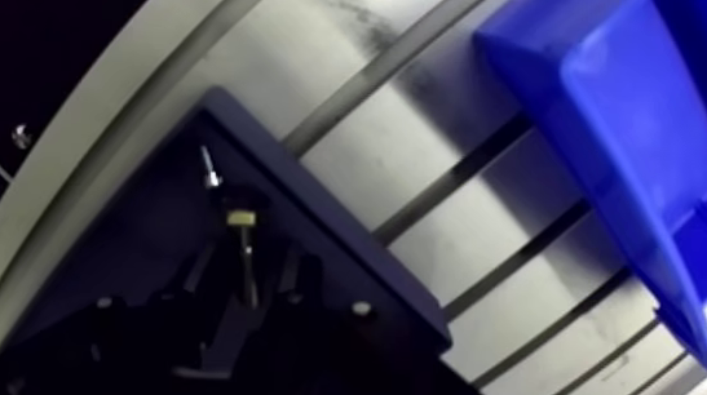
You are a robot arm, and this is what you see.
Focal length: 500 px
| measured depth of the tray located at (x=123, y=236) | 17.7cm |
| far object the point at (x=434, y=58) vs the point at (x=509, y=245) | the point at (x=509, y=245) |
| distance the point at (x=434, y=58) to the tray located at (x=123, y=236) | 13.4cm |
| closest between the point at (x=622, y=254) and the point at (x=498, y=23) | the point at (x=498, y=23) |
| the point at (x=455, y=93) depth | 17.2cm |
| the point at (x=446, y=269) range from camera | 20.1cm |
